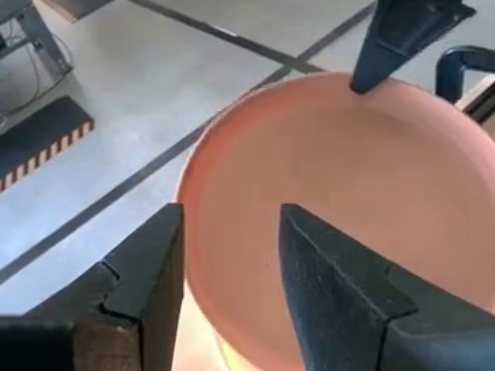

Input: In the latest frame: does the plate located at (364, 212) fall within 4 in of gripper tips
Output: nope
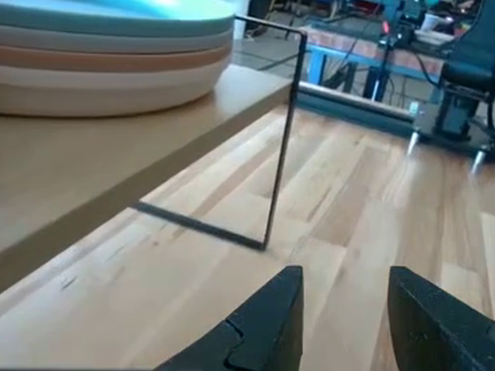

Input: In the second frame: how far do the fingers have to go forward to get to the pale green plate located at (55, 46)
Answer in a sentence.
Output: It's 2.4 in.
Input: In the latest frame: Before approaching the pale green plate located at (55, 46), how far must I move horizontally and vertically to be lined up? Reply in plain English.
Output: Needs 3.9 in left and 2.3 in up to point at the pale green plate located at (55, 46).
